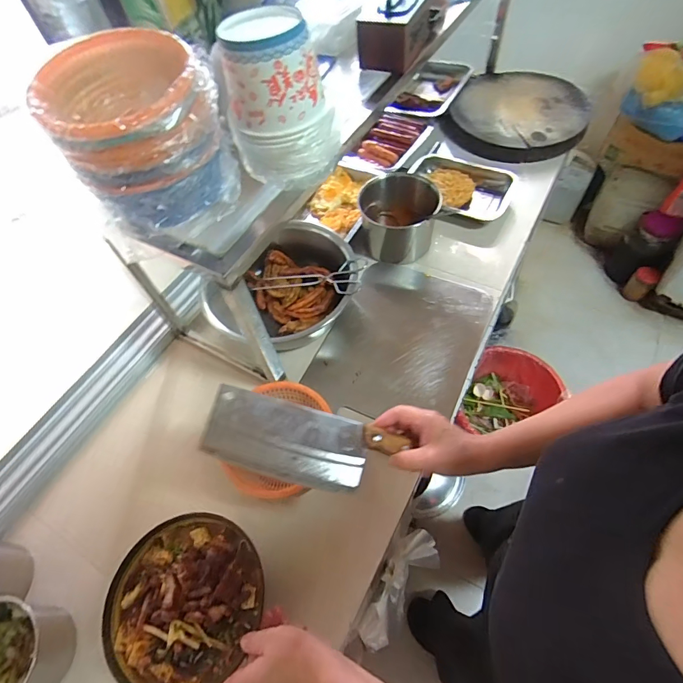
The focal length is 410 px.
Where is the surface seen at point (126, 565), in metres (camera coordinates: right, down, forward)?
(-0.306, 0.319, 0.579)

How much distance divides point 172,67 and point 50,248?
5.248 feet

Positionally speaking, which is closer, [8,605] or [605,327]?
[8,605]

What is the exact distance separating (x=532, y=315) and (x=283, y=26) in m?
1.648

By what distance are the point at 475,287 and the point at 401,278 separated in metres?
0.169

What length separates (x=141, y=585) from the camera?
22.08 inches

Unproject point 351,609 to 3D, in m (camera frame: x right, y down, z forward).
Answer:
(0.014, 0.385, 0.584)

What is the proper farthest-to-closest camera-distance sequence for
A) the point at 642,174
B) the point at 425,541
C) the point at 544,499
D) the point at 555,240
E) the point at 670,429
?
the point at 555,240
the point at 642,174
the point at 425,541
the point at 544,499
the point at 670,429

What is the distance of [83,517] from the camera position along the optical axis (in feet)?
2.311

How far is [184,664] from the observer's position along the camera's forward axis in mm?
509

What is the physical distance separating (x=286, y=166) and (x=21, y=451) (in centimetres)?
71.2

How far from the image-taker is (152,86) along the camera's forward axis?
51.2 cm

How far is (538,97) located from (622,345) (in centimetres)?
111.6

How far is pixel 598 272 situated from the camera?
1908 mm

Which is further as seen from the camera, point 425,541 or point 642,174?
point 642,174

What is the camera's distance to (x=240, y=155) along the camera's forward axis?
1.904 feet

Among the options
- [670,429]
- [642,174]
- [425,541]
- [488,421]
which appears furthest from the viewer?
[642,174]

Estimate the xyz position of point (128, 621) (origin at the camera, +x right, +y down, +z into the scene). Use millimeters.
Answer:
(-283, 372, 541)

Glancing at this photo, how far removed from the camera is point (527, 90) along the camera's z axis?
4.185 feet

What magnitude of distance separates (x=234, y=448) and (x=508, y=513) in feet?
2.220

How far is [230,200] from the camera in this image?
565mm

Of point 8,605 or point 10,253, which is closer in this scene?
point 8,605

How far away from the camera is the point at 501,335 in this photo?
1.547 meters
